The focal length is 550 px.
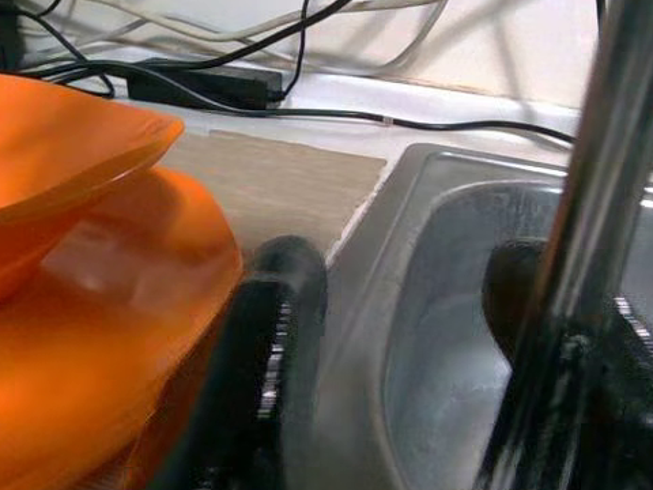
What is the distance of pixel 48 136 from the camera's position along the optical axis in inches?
9.90

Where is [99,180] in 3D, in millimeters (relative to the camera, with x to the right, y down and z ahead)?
(-66, -19, 166)

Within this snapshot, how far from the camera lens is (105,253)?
0.221 meters

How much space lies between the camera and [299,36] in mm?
502

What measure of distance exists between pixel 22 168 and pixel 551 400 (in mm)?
247

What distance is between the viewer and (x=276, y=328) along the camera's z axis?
69 mm

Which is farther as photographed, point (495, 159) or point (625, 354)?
point (495, 159)

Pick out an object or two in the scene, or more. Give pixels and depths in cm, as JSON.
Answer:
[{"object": "orange bowl", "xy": [23, 173], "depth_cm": 24.5}, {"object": "blurred shiny metal rod", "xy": [595, 214], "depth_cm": 6.6}]

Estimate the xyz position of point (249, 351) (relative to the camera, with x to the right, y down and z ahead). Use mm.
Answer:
(-9, 12, 66)

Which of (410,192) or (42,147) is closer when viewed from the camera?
(42,147)

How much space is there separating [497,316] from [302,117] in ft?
1.484

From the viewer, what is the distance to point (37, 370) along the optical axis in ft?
0.550

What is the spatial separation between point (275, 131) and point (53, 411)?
1.144ft

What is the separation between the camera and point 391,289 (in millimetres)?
258

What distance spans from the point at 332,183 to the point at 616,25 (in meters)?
0.303

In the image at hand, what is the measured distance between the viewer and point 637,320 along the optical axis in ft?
0.224

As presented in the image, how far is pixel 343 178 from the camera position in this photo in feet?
1.236

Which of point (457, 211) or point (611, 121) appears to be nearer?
point (611, 121)
